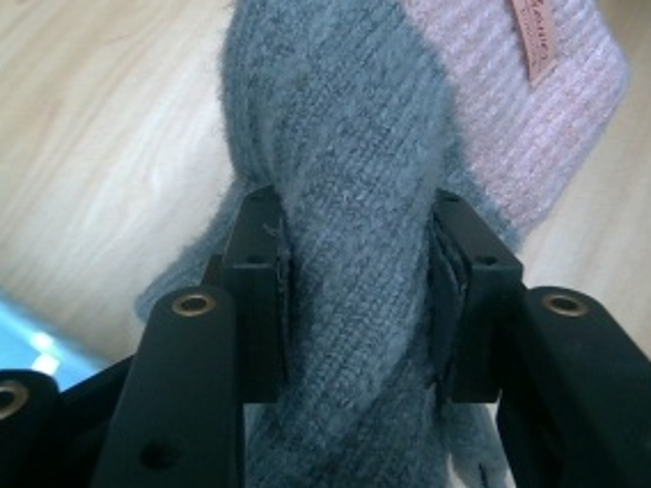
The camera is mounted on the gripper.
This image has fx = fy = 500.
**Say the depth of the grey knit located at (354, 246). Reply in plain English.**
Approximately 88 mm.

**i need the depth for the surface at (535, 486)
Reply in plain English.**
Roughly 66 mm from the viewpoint.

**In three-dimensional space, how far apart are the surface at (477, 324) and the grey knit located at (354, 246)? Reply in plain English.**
Around 24 mm, point to point.

